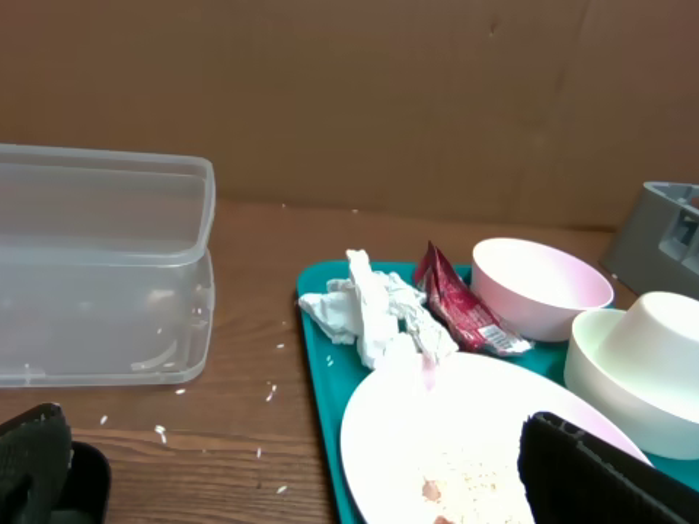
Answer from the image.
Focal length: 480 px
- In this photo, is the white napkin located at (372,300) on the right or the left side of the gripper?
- right
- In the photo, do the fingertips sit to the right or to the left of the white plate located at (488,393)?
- left
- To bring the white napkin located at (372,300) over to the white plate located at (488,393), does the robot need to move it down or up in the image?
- down
